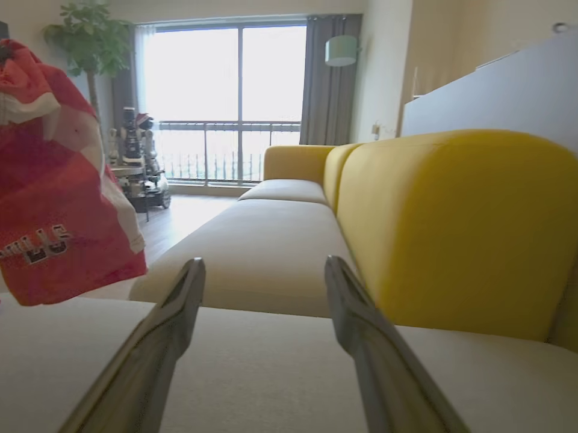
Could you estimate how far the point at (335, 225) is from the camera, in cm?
121.0
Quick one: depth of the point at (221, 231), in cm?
102.9
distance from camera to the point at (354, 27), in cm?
349.2
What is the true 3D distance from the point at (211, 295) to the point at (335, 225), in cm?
65.8
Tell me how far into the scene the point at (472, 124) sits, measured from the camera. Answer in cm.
96.1
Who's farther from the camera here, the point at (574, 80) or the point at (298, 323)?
point at (574, 80)
